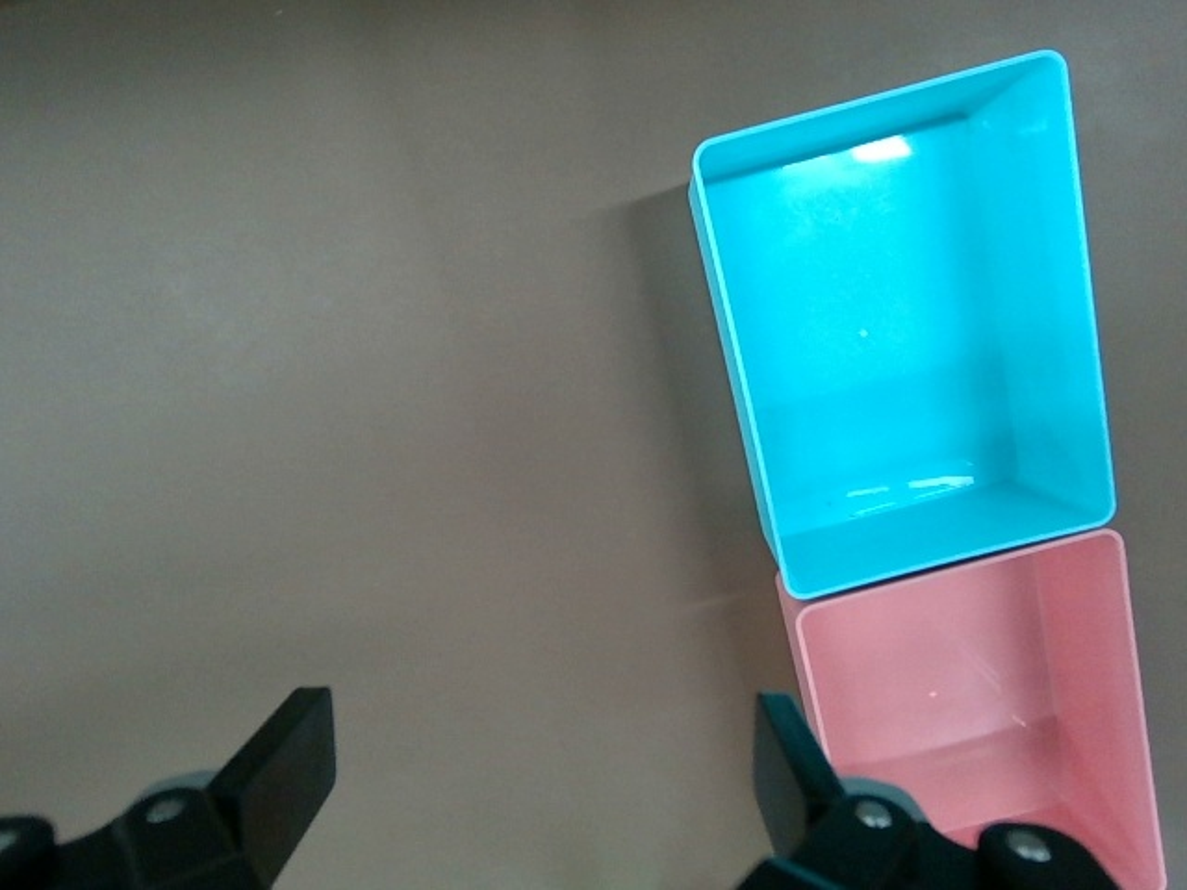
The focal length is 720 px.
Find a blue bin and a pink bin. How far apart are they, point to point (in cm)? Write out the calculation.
Blue bin: at (893, 236), depth ≈ 55.9 cm
Pink bin: at (974, 685), depth ≈ 63.5 cm
Difference across the image ≈ 39.2 cm
Depth difference = 63.5 − 55.9 = 7.6 cm
Straight-line distance = √(difference across the image² + depth difference²) = √(39.2² + 7.6²) = 39.9 cm
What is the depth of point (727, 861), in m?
0.667
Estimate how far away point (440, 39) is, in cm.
52.7
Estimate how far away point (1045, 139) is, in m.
0.474
